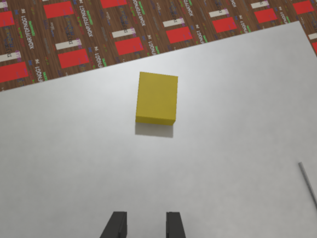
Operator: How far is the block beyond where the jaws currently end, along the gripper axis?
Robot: I'd say 0.14m.
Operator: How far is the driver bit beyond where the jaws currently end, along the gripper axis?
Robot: I'd say 0.15m.
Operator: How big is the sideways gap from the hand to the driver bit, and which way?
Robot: Should be 0.21m to the right.
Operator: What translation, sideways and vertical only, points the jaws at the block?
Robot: Move the gripper 0.00m to the right and 0.07m up.
